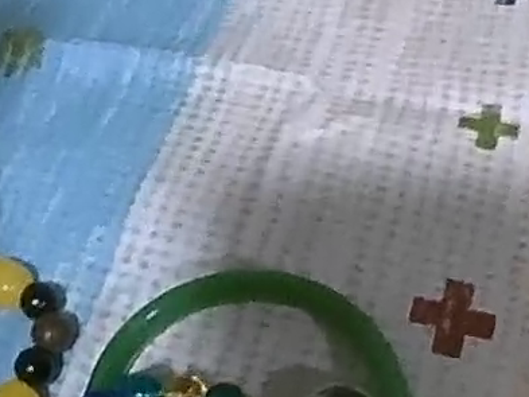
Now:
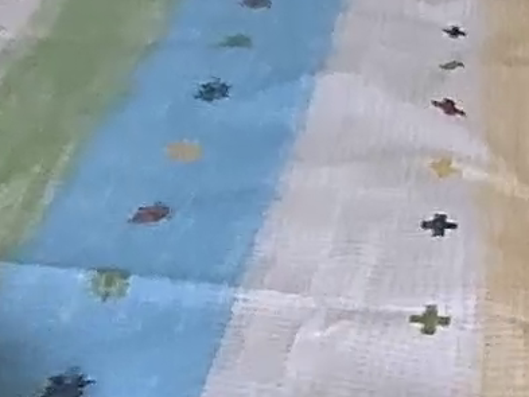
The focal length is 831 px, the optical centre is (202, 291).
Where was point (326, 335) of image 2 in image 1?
[327, 136]
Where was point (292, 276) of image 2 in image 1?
[284, 45]
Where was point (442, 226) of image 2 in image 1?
out of view
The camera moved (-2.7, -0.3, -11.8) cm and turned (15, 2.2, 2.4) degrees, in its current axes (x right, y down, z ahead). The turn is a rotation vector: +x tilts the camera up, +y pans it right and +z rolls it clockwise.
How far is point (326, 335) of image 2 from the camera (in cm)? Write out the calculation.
Same point in image 1: (327, 136)
Lens distortion: small
Without the rotation = (327, 136) rotated by (-15, -2.2, -2.4) degrees = (291, 351)
Shift in x = 291 - 326 = -35 px
Pixels from centre = 291 - 202 = 89 px
Depth = (focal length · move right - pixels from centre · move ahead) / shift = (831 · (-2.7) - 89 · (-11.8)) / (-35) = (-2243.7 - (-1050.2)) / (-35) = -1193.5 / (-35) = 34.1 cm
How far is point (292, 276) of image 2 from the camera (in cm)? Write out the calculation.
Same point in image 1: (284, 45)
Lens distortion: too large to triangulate
Depth by eye ≈ 36.7 cm
